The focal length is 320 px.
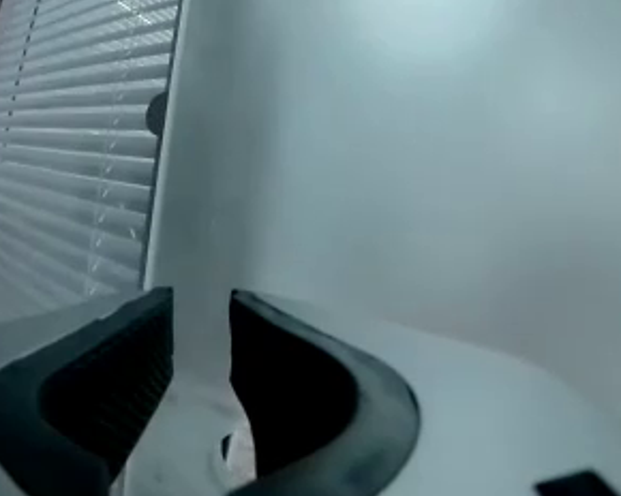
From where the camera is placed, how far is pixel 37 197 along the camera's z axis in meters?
0.252

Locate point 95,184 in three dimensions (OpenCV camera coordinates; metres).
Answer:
(-0.177, -0.043, 0.228)

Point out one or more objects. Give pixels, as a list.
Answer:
- door (489, 11)

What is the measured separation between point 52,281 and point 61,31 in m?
0.275

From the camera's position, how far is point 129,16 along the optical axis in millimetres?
198

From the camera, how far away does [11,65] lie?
245 millimetres

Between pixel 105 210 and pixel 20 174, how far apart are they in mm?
157

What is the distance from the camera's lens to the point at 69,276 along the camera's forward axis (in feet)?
0.814

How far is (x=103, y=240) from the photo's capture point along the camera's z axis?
0.758ft

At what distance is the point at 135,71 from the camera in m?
0.204

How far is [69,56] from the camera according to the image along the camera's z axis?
0.221 meters

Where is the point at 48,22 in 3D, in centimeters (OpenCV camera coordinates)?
(-29.5, -24.5, 22.3)

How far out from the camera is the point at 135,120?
0.208m

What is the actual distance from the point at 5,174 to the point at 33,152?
0.070m

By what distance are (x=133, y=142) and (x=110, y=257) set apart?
0.097 metres
